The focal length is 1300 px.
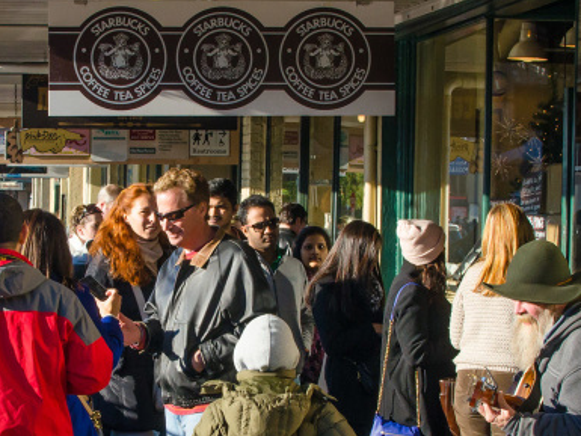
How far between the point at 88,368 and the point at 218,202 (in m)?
2.17

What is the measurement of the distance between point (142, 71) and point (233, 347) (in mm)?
3285

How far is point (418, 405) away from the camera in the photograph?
686cm

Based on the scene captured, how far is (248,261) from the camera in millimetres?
5619

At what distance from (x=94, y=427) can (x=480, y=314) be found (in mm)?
2154

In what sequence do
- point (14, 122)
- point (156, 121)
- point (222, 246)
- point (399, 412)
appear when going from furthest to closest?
point (14, 122) > point (156, 121) > point (399, 412) > point (222, 246)

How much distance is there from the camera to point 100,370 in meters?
4.70

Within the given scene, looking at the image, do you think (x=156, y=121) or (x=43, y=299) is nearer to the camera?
(x=43, y=299)

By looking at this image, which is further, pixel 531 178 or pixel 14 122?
pixel 14 122

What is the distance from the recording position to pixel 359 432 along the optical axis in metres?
7.50

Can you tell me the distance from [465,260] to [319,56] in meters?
1.63

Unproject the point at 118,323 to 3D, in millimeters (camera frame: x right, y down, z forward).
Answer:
(-769, 471, 5782)

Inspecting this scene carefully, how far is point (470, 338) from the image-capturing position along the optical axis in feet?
21.4

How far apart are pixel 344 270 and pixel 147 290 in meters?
1.19

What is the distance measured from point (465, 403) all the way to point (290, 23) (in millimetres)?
3077

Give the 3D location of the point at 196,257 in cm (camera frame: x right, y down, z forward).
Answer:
(-41, 17, 572)

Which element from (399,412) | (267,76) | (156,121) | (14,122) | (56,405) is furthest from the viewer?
(14,122)

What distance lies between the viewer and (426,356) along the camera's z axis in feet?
22.4

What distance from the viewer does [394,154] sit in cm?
967

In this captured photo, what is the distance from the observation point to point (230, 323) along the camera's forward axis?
18.2 feet

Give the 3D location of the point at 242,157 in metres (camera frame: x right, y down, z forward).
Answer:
(-0.53, -0.66, 14.40)

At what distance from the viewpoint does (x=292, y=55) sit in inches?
335
